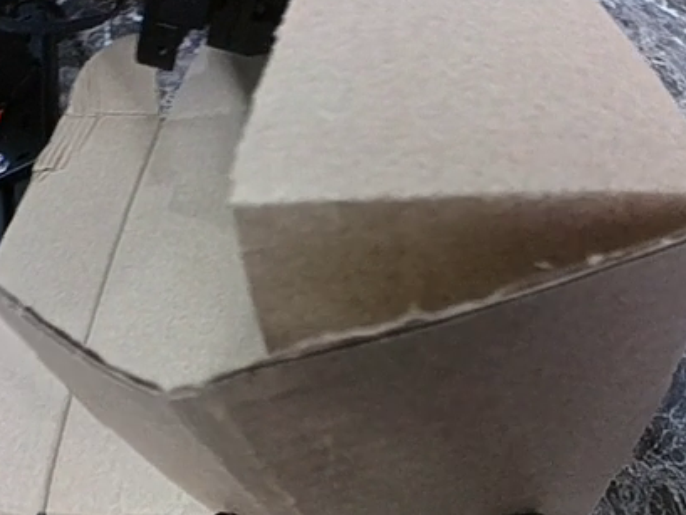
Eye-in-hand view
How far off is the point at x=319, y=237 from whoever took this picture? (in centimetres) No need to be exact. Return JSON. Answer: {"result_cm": 5}
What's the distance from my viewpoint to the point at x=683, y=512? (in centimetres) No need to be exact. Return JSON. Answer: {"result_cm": 22}
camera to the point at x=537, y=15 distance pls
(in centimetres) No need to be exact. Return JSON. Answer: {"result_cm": 7}
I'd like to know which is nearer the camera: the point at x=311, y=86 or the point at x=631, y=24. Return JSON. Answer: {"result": "point at x=311, y=86"}
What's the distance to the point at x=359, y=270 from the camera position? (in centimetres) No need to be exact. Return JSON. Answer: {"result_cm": 5}
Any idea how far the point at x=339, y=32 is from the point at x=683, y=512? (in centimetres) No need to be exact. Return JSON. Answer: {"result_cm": 26}
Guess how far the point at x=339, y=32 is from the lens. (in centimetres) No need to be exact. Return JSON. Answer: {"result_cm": 7}
